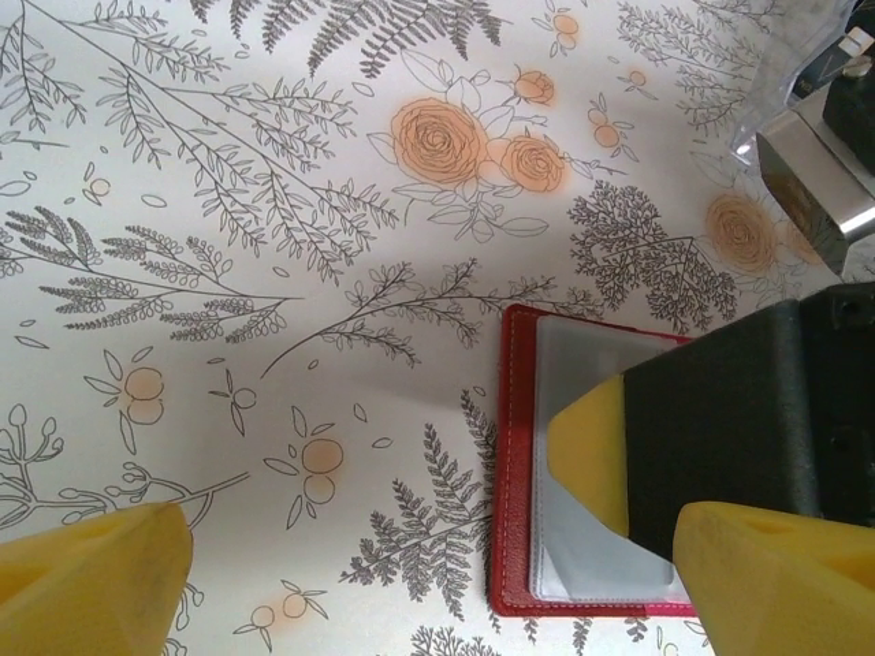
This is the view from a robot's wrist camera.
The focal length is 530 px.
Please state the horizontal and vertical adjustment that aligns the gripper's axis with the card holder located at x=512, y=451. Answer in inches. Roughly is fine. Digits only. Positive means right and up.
(1, -2)
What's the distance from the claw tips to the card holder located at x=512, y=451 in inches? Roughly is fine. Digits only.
4
